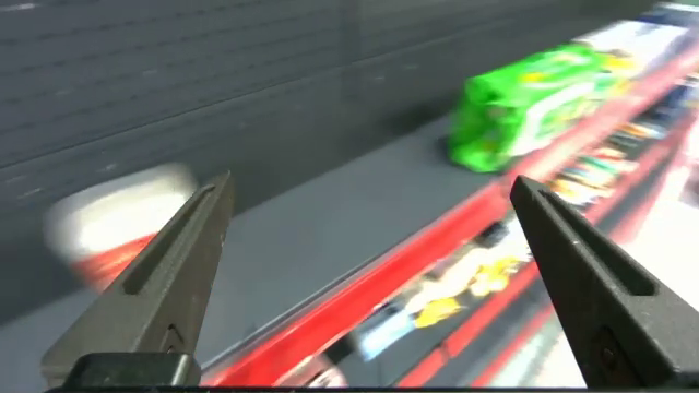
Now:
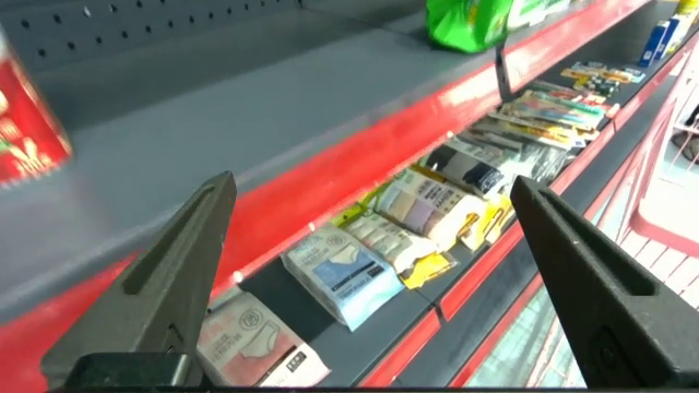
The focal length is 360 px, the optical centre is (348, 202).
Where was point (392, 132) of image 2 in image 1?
[419, 249]
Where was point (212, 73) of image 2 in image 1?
[286, 175]
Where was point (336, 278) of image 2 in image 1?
hidden
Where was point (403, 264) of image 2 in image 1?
[415, 307]
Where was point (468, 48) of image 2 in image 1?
[482, 169]
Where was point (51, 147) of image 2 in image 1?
hidden
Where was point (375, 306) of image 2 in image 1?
[389, 341]
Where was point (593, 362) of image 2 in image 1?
on the gripper
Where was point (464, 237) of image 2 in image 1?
[472, 284]
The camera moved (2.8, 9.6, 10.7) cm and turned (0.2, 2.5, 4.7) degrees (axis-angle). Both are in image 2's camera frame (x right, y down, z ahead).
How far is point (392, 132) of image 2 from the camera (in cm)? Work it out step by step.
In image 1: (419, 249)
Lens distortion: small
With the camera's turn undone = (419, 249) rotated by (-0.2, -2.5, -4.7) degrees = (406, 245)
Disparity in y = 245 - 132 = 113 px
Pixels from centre = 245 - 202 = 43 px
Depth = (focal length · move down - pixels from centre · move ahead) / disparity = (360 · 9.6 - 43 · 10.7) / 113 = (3456 - 460.1) / 113 = 2995.9 / 113 = 26.5 cm
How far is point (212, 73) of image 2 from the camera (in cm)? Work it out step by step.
In image 1: (286, 175)
Lens distortion: small
With the camera's turn undone = (286, 175) rotated by (-0.2, -2.5, -4.7) degrees = (268, 182)
Disparity in y = 182 - 73 = 109 px
Pixels from centre = 182 - 202 = -20 px
Depth = (focal length · move down - pixels from centre · move ahead) / disparity = (360 · 9.6 - (-20) · 10.7) / 109 = (3456 - (-214)) / 109 = 3670 / 109 = 33.7 cm
